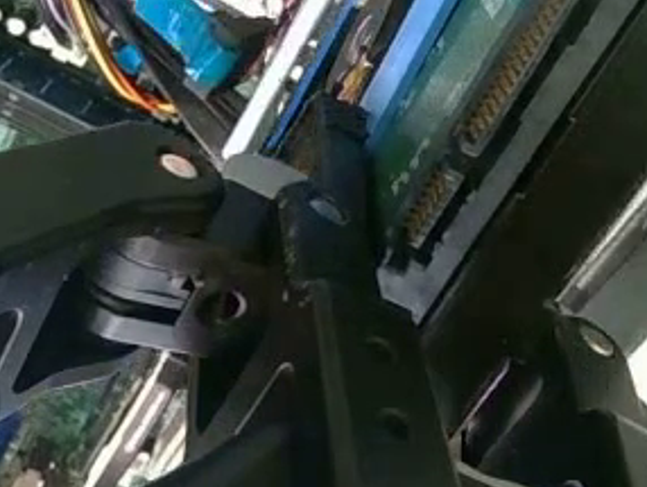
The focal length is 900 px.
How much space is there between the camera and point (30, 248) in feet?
0.282

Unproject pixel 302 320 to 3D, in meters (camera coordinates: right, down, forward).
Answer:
(-0.002, 0.008, 0.094)

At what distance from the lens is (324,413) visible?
0.080m

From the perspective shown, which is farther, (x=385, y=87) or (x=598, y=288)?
(x=598, y=288)

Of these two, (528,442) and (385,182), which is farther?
(385,182)

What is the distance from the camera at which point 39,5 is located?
0.286 m

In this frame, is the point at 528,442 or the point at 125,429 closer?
the point at 528,442

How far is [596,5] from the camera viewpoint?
4.32 inches

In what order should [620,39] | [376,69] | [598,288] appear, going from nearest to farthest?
[620,39], [376,69], [598,288]

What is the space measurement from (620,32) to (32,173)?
0.234 feet

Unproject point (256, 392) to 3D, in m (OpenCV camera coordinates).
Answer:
(-0.007, 0.016, 0.099)

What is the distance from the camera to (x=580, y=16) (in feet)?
0.363

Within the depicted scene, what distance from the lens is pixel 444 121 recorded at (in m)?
0.124

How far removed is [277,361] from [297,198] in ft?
0.096

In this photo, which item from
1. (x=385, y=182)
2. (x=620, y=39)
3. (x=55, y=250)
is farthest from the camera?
(x=385, y=182)

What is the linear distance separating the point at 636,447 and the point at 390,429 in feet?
0.101

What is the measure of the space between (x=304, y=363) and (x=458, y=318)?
0.043 m

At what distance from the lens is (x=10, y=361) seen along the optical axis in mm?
93

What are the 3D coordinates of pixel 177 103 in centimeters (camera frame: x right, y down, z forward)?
(-4.6, -4.4, 28.4)

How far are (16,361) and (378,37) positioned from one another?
101mm

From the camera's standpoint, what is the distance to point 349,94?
17.0 centimetres

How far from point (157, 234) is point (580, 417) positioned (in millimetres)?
54

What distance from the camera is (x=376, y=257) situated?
12.7 cm
